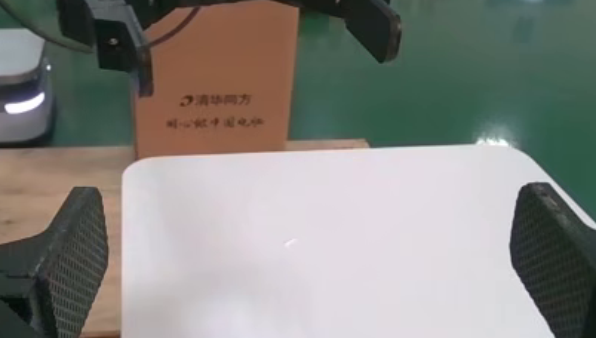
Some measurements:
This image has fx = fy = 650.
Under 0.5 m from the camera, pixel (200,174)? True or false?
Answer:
False
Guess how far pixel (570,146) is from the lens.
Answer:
2.688 m
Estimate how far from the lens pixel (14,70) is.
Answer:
2.305 m
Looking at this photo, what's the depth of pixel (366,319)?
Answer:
0.673 m
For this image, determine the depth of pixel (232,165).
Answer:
0.897 m
